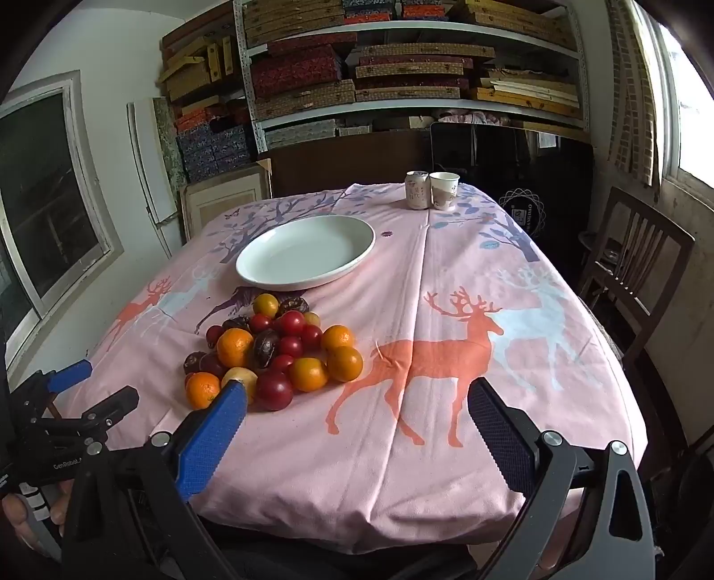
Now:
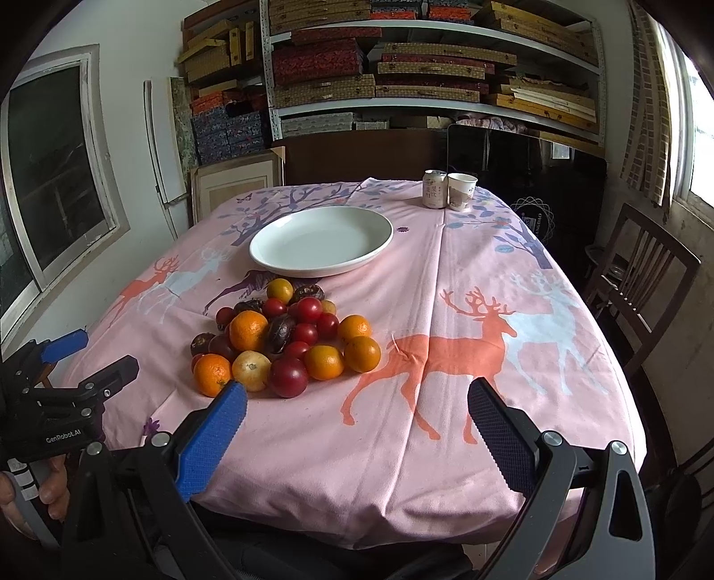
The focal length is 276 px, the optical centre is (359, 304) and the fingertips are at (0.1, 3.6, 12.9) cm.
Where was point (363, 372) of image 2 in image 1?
[347, 381]
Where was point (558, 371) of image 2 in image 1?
[547, 367]
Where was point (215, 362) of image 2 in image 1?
[205, 380]
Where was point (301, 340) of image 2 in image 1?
[286, 353]
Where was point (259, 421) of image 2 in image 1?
[250, 433]
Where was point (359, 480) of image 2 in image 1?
[344, 487]
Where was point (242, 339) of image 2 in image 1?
[228, 357]
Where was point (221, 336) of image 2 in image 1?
[211, 354]
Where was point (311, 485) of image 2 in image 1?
[298, 494]
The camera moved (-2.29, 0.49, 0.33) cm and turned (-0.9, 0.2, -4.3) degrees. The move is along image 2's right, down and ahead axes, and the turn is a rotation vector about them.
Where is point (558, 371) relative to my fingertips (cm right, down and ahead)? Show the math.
In image 1: (547, 367)
Lens distortion: too large to triangulate
Estimated depth ≈ 24.5 cm
Right of the camera ≈ 22.5 cm
Down from the camera ≈ 7.6 cm
From the fingertips = (right, down, depth) - fingertips = (22.5, 7.6, 24.5) - (0.1, 3.6, 12.9) = (22.4, 4.0, 11.6) cm
Would closing now pinch that exact spot? no
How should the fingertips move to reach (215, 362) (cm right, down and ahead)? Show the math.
In image 1: (205, 380)
Lens distortion: too large to triangulate
Estimated depth ≈ 24.9 cm
Right of the camera ≈ -14.7 cm
Down from the camera ≈ 6.0 cm
From the fingertips = (right, down, depth) - fingertips = (-14.7, 6.0, 24.9) - (0.1, 3.6, 12.9) = (-14.8, 2.4, 12.0) cm
Would closing now pinch that exact spot? no
